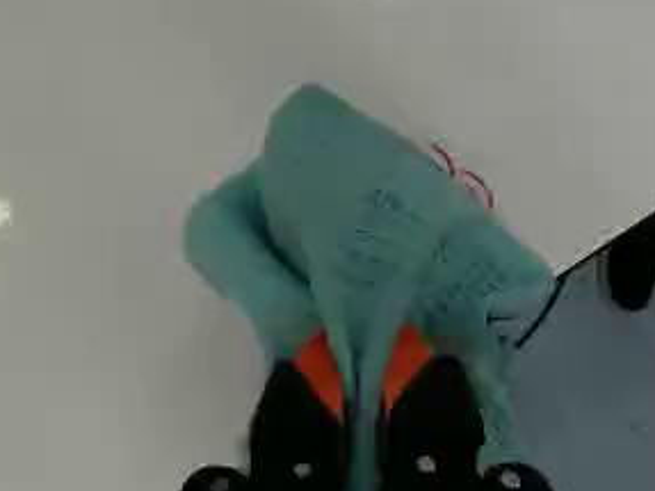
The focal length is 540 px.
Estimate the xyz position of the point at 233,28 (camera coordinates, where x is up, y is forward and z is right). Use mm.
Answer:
(135, 344, -58)

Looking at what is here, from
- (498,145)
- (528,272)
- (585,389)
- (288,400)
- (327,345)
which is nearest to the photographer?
(288,400)

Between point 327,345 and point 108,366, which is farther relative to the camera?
point 108,366

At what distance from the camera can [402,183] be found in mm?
202

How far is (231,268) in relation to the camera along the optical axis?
20.9 cm

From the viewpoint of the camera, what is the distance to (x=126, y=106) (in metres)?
0.35

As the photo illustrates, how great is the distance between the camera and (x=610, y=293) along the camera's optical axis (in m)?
1.05

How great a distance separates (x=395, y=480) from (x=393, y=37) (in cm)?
28.1

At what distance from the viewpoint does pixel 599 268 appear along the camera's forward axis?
3.455 feet

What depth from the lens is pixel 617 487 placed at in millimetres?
1039

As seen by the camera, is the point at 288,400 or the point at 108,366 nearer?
the point at 288,400

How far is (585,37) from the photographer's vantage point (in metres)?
0.33

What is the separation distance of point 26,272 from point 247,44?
196mm

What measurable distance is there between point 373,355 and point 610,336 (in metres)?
1.05

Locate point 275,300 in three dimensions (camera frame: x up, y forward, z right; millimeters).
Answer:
(-20, 199, -19)

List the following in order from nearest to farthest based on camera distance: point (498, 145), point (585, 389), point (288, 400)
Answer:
point (288, 400)
point (498, 145)
point (585, 389)

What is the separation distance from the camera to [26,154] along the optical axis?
0.35m

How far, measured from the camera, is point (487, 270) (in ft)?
0.64

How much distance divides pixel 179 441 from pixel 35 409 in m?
0.09

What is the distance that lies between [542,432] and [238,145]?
3.156 feet

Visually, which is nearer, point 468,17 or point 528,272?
point 528,272

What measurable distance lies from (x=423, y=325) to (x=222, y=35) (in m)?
0.24

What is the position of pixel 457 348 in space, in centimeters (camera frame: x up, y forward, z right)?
(-3.5, 18.5, 4.5)
